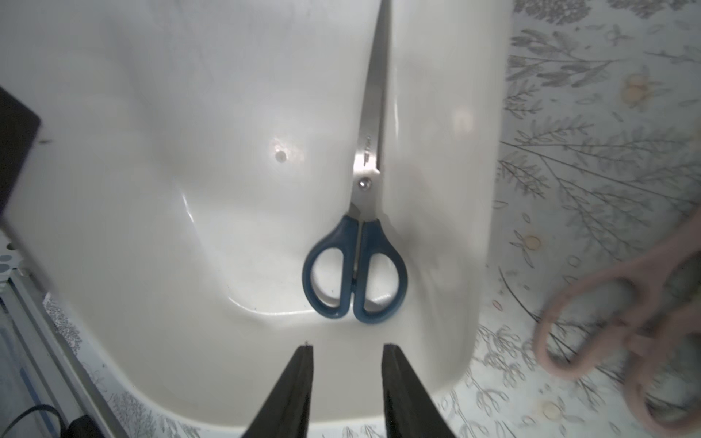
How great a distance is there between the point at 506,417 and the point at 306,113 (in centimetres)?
20.1

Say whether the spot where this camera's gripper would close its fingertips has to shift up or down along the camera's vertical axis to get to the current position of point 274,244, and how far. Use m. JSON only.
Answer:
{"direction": "up", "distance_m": 0.036}

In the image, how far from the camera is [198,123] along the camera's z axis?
130 mm

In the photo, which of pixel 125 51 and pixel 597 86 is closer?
pixel 125 51

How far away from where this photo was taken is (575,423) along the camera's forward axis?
13.7 centimetres

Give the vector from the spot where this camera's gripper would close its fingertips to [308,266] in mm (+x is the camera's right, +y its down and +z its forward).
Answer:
(-24, -23, 57)

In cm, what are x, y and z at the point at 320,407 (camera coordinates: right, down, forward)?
(-1.4, 9.3, 12.9)

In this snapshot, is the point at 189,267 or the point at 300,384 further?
the point at 189,267

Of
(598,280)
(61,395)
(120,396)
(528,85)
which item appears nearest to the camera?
(598,280)

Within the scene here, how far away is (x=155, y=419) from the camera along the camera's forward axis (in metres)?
0.229

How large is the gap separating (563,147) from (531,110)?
29mm

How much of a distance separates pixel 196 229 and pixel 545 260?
21.1 centimetres

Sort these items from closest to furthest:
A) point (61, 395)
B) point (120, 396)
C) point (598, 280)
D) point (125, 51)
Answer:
point (125, 51) → point (598, 280) → point (120, 396) → point (61, 395)

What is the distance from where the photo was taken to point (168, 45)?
0.120 m

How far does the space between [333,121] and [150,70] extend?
0.305 feet

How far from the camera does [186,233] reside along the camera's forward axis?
14.4cm

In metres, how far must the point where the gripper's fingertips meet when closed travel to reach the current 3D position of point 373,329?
0.071

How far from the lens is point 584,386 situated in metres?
0.137

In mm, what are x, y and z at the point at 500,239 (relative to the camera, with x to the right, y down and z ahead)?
(98, 12, 156)

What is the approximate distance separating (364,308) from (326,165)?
8.8cm

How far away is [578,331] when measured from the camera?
0.140 meters

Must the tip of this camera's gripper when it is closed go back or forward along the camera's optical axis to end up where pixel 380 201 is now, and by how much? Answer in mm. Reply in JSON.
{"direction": "forward", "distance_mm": 52}

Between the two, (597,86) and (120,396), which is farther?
(120,396)

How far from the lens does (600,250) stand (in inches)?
5.54

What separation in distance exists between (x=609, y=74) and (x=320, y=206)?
0.622 feet

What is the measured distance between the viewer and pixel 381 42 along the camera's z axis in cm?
12.0

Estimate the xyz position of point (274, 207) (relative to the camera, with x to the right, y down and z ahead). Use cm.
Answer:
(-4.2, -0.6, 14.4)
